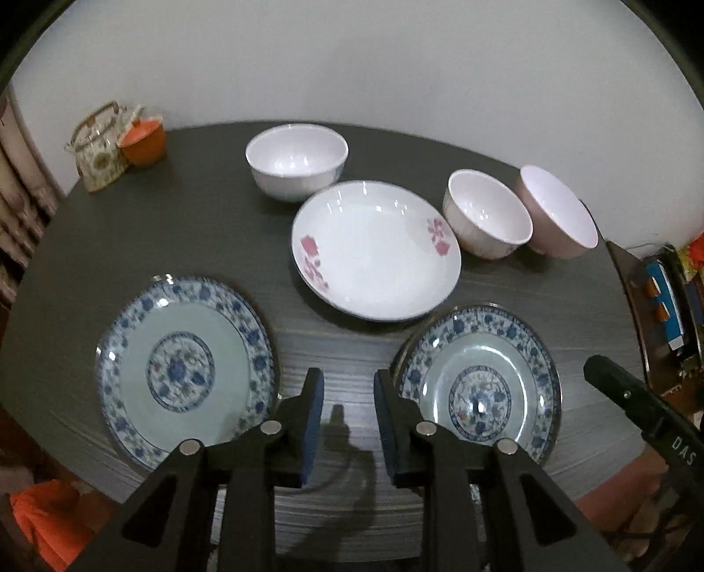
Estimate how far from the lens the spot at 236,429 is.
approx. 7.7 inches
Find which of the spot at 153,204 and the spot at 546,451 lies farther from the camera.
the spot at 153,204
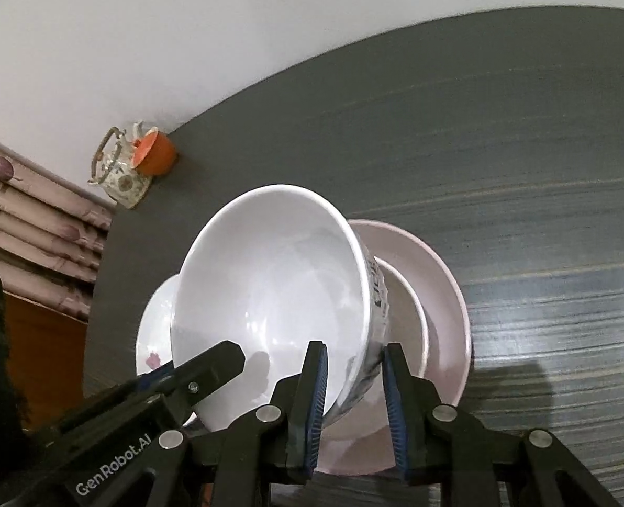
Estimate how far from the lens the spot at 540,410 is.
approx. 6.3 inches
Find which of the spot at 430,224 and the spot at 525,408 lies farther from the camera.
the spot at 430,224
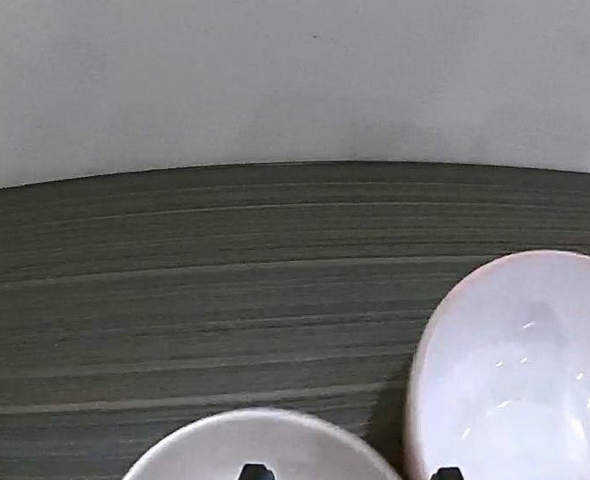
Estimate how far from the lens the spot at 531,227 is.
approx. 12.4 inches
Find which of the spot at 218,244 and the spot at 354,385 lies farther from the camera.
the spot at 218,244
